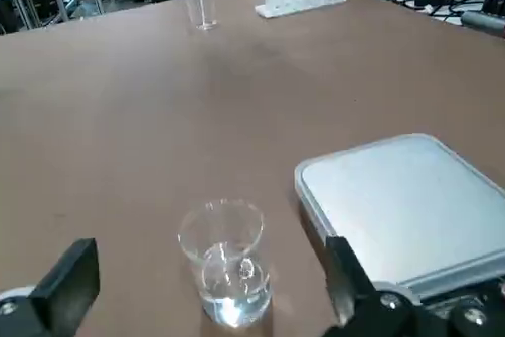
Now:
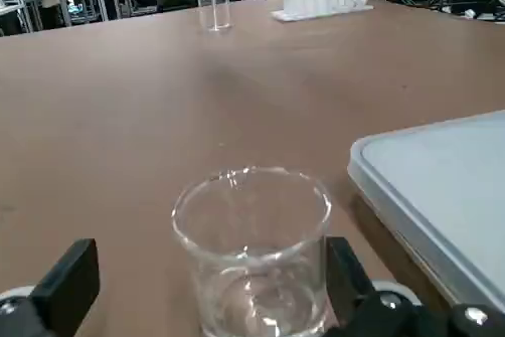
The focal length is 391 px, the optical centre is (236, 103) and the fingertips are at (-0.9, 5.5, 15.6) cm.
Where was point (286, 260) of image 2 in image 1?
[244, 256]
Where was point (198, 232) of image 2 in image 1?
[193, 242]
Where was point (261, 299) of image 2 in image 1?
[234, 274]
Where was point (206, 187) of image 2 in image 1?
[196, 217]
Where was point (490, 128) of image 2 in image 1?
[394, 152]
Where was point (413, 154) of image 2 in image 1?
[336, 175]
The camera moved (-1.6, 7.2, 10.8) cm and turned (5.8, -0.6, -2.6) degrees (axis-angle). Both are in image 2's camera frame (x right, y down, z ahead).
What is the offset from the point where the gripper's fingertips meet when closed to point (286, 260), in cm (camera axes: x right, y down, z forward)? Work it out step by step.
Match in image 1: (244, 256)
Lens distortion: small
Without the rotation = (244, 256) rotated by (-5.8, 0.6, 2.6) degrees = (240, 304)
Parallax in x = 240 - 286 = -46 px
Pixels from centre = 240 - 236 = 4 px
Depth = (focal length · move right - pixels from centre · move ahead) / parallax = (391 · (-1.6) - 4 · 10.8) / (-46) = (-625.6 - 43.2) / (-46) = -668.8 / (-46) = 14.5 cm
Right of the camera = (x - centre x) · depth / focal length = (286 - 236) · 14.5 / 391 = 1.9 cm
Down from the camera = (y - centre y) · depth / focal length = (260 - 103) · 14.5 / 391 = 5.8 cm
From the fingertips = (right, down, depth) - fingertips = (1.9, 5.8, 14.5) - (-0.9, 5.5, 15.6) = (2.8, 0.3, -1.1) cm
If I closed now, would that point be between the fingertips? maybe
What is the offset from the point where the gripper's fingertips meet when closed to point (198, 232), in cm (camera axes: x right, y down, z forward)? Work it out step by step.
Match in image 1: (193, 242)
Lens distortion: small
Without the rotation = (193, 242) rotated by (-5.8, 0.6, 2.6) degrees = (188, 286)
Parallax in y = 286 - 232 = 54 px
Pixels from centre = 286 - 103 = 183 px
Depth = (focal length · move down - pixels from centre · move ahead) / parallax = (391 · 7.2 - 183 · 10.8) / 54 = (2815.2 - 1976.4) / 54 = 838.8 / 54 = 15.5 cm
Right of the camera = (x - centre x) · depth / focal length = (198 - 236) · 15.5 / 391 = -1.5 cm
Down from the camera = (y - centre y) · depth / focal length = (232 - 103) · 15.5 / 391 = 5.1 cm
From the fingertips = (right, down, depth) - fingertips = (-1.5, 5.1, 15.5) - (-0.9, 5.5, 15.6) = (-0.6, -0.4, -0.1) cm
If I closed now, would that point be between the fingertips? yes
